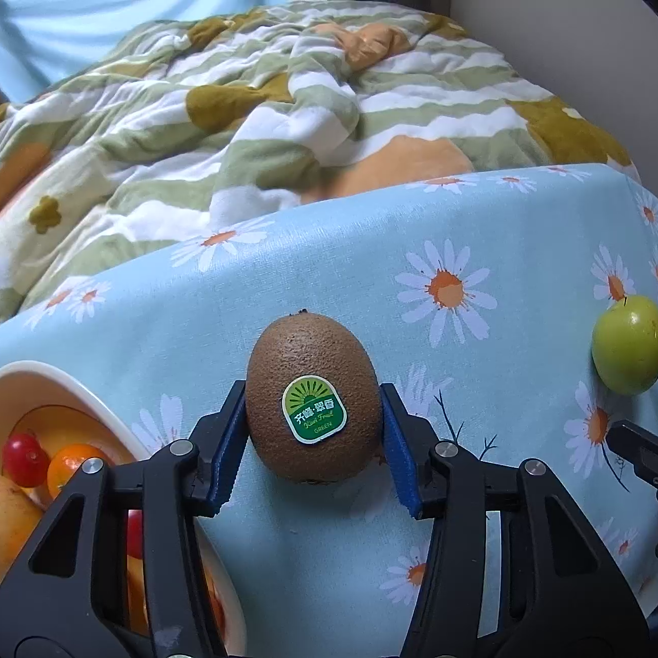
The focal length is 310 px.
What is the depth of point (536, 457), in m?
0.115
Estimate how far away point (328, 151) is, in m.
0.356
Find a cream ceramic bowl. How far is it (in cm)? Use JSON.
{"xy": [57, 389], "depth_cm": 10.1}
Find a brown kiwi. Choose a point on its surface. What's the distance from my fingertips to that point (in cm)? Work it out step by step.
Where the fingertips would meet: at (314, 390), depth ~ 13.1 cm
Brown kiwi: at (310, 348), depth ~ 10.4 cm
Forward = object depth - fingertip depth = 10.4 - 13.1 = -2.7 cm
Right of the fingertips ~ -0.1 cm
Down from the fingertips ~ -2.2 cm
Straight-line distance = sqrt(forward**2 + right**2 + down**2) = sqrt((-2.7)**2 + (-0.1)**2 + (-2.2)**2) = 3.5 cm
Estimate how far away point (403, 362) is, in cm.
13.3
